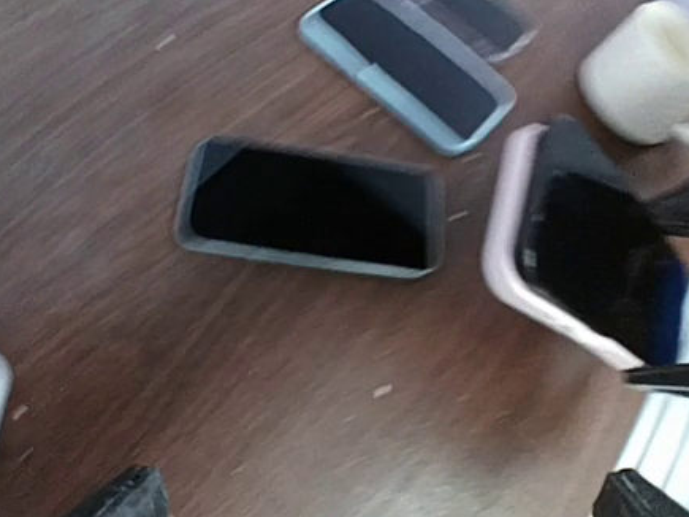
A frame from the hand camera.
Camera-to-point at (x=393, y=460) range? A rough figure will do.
27 cm

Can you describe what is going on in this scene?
Several phone-like items or phone cases lie on a dark brown wooden table, and one with a pink edge is at the right beside dark gripper fingers. A white, rounded object sits near the top right corner. The picture is somewhat blurry.

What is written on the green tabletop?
The tabletop is brown wood, not green, and no writing can be seen on it.

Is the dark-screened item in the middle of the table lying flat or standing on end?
Lying flat

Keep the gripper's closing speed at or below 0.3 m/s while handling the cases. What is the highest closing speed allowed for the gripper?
The gripper may close at no more than 0.3 m/s.

